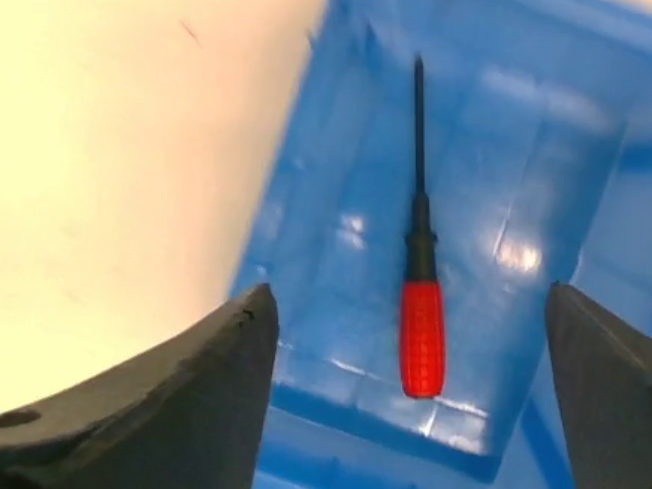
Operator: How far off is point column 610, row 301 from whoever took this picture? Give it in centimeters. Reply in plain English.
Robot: The picture puts point column 610, row 301 at a depth of 26.1 cm.
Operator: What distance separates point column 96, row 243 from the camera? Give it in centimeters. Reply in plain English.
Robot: From the lens, point column 96, row 243 is about 35.9 cm away.
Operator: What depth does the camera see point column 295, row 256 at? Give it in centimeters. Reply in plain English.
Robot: By my estimate, point column 295, row 256 is 28.5 cm from the camera.
